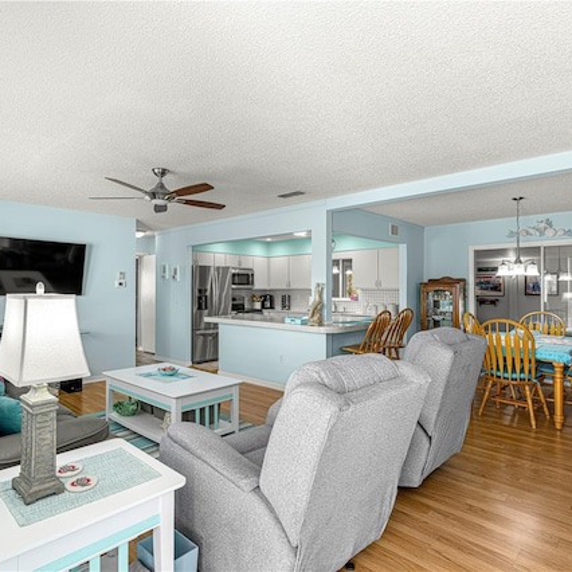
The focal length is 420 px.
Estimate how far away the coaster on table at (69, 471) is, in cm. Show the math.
Opposite edges: (56, 472), (82, 468)
Real size ≈ 10.0 cm
Apparent size = √((82 − 56)² + (472 − 468)²) = 26 px
Distance from the camera = focal length × real size ÷ apparent size = 420 × 10.0 ÷ 26 = 161.5 cm
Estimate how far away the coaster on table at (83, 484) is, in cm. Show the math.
Opposite edges: (65, 486), (98, 481)
Real size ≈ 12.0 cm
Apparent size = √((98 − 65)² + (486 − 481)²) = 33 px
Distance from the camera = focal length × real size ÷ apparent size = 420 × 12.0 ÷ 33 = 152.7 cm
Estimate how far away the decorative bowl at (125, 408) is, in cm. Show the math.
Opposite edges: (113, 410), (139, 405)
Real size ≈ 25.4 cm
Apparent size = √((139 − 113)² + (410 − 405)²) = 26 px
Distance from the camera = focal length × real size ÷ apparent size = 420 × 25.4 ÷ 26 = 410.3 cm
